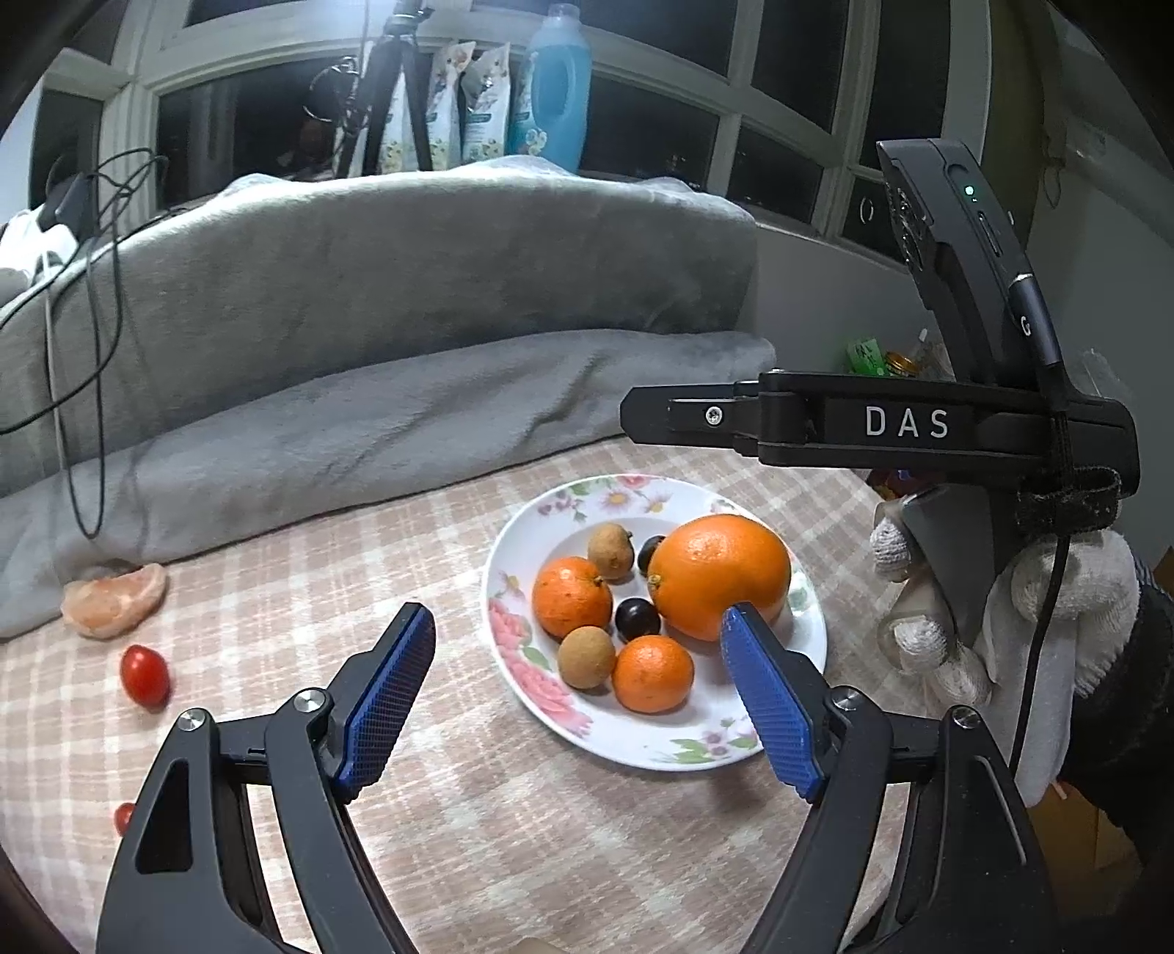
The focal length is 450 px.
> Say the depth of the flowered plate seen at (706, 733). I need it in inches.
Approximately 6.7 in.
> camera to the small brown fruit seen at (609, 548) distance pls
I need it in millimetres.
Around 239 mm.
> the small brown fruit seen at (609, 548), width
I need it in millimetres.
Approximately 25 mm.
